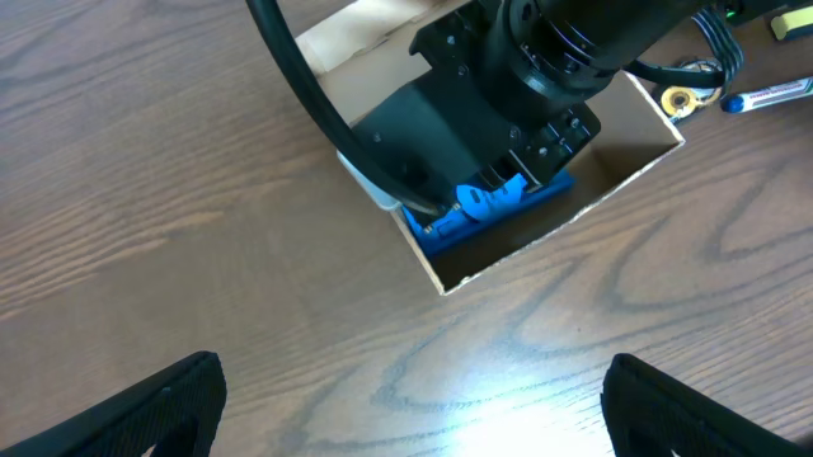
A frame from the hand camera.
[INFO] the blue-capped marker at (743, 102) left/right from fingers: 29 centimeters right
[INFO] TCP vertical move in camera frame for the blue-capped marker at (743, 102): up
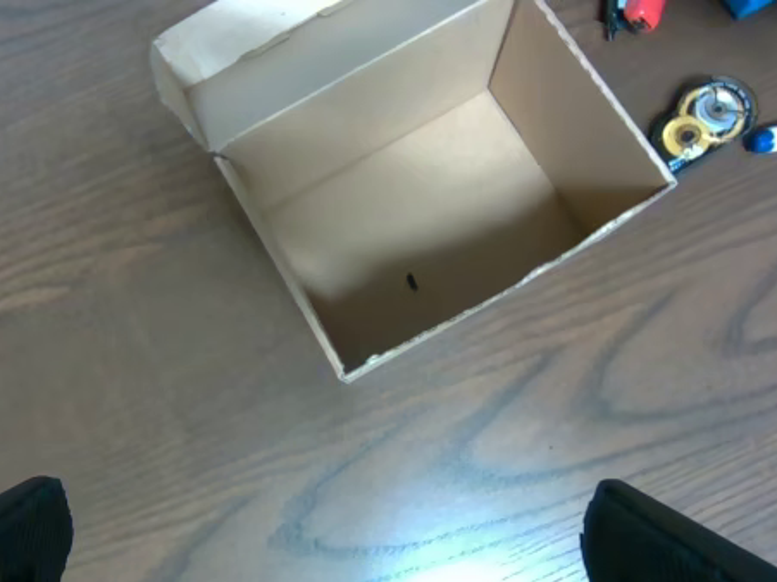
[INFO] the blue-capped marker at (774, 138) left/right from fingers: 29 centimeters right
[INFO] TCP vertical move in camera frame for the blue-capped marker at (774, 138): up
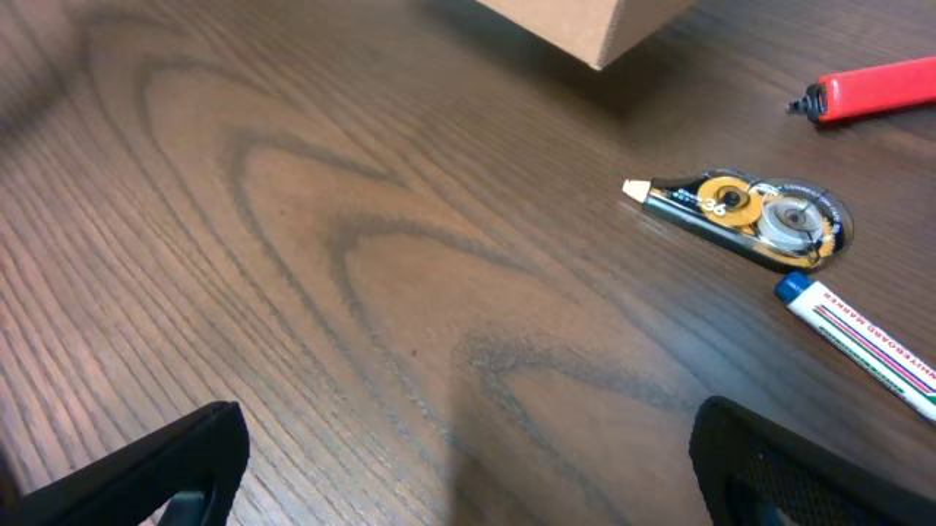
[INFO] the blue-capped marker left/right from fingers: 16 centimeters right
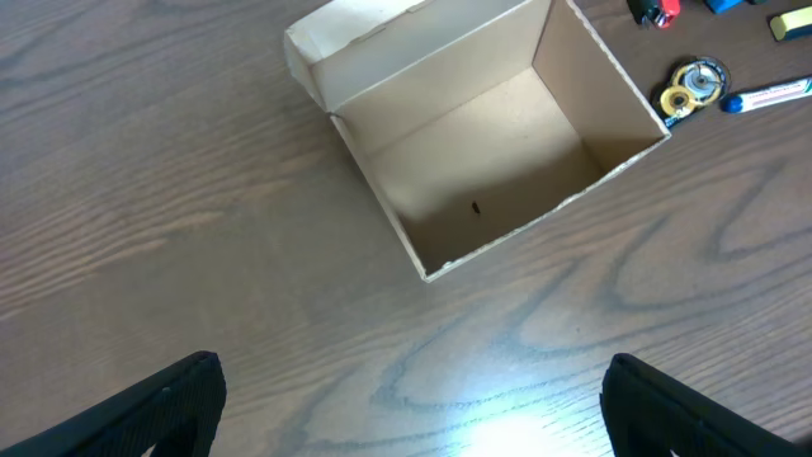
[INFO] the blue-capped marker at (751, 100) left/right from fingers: 30 centimeters right
